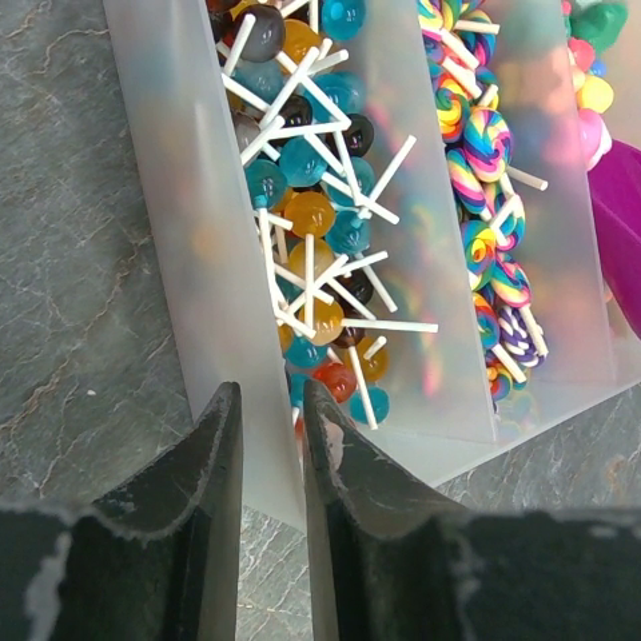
> In gripper-forward terms, how far away is the translucent divided tray at pixel column 444, row 433 from the tips? (Unit: metres)
0.010 meters
> Is the translucent divided tray at pixel column 444, row 433 rightward of where the gripper currently is? (yes/no)
yes
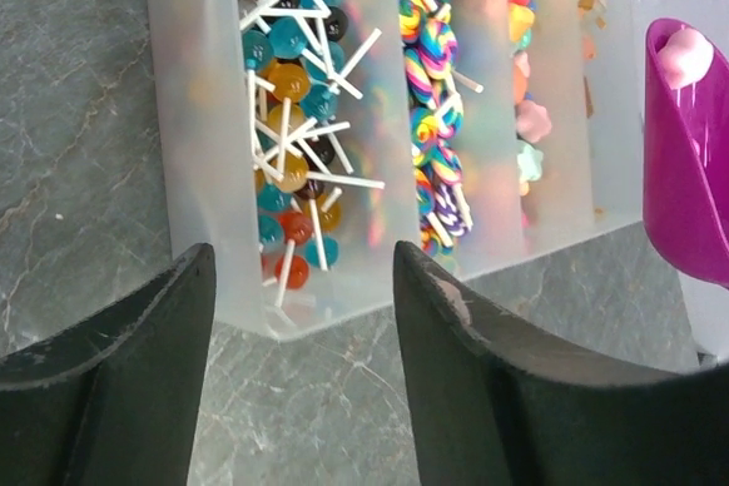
> In gripper-forward terms, how far away is the translucent divided tray at pixel column 199, row 72 from the tips? (Unit: metres)
0.052 meters
> Is the translucent divided tray at pixel column 199, row 72 rightward of where the gripper currently is? (yes/no)
no
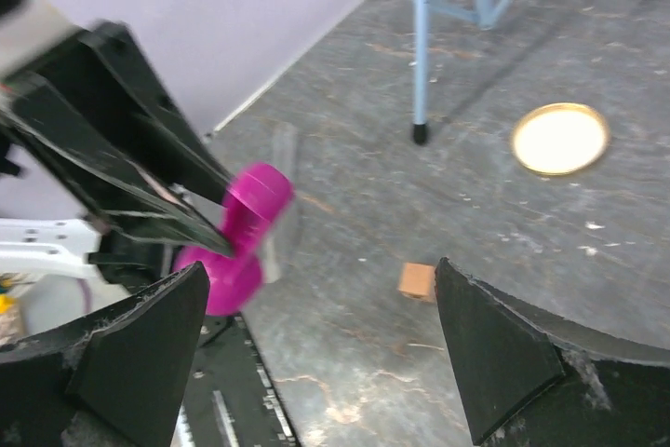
> In gripper-forward terms, how far away is the small wooden cube at pixel column 418, row 275 from the tips? (Unit: metres)
0.128 meters
> Is the small wooden cube at pixel column 418, row 275 rightward of where the gripper currently is? (yes/no)
yes
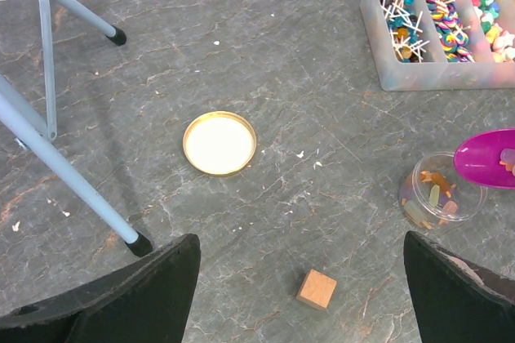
> In gripper-forward terms, how far away is the small wooden cube at pixel column 317, row 287 from the tips? (Unit: metres)
0.074 meters
> Is the small wooden cube at pixel column 317, row 287 rightward of where the gripper currently is? (yes/no)
yes
